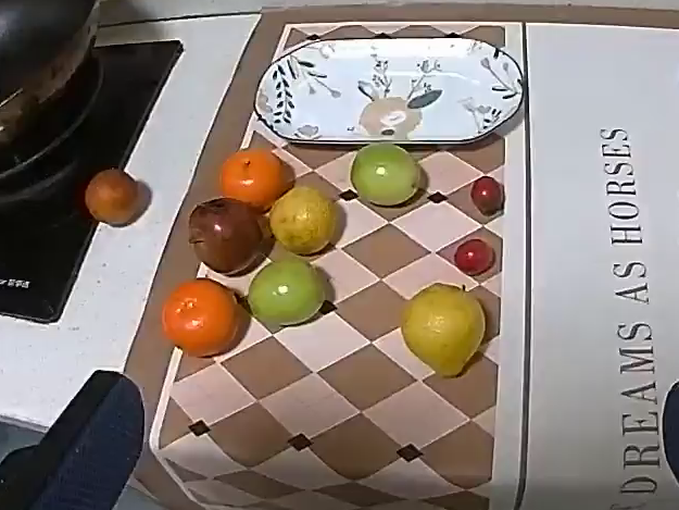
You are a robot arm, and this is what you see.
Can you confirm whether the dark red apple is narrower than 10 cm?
yes
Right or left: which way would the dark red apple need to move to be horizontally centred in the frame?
right
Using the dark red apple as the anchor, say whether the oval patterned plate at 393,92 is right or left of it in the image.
right
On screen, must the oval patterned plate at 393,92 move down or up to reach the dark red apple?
down
